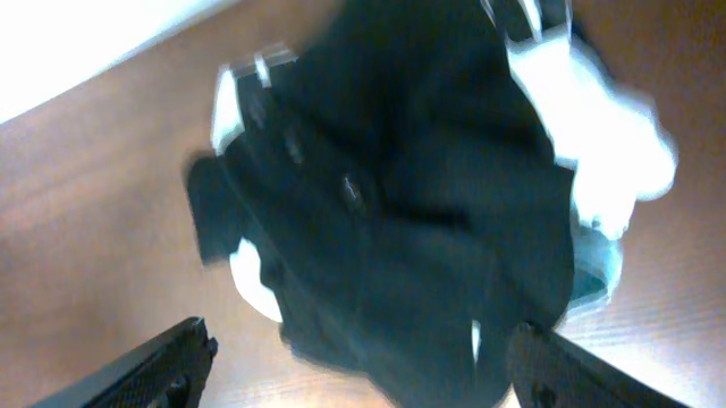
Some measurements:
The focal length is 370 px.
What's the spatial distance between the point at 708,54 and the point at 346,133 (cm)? 27.2cm.
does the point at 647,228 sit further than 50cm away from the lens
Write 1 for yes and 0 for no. 0
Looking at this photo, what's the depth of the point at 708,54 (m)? 0.268m.
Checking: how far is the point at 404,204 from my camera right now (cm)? 22.7cm.
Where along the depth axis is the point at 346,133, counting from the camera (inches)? 9.7in.
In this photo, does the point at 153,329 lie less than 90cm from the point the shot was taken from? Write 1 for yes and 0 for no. 1
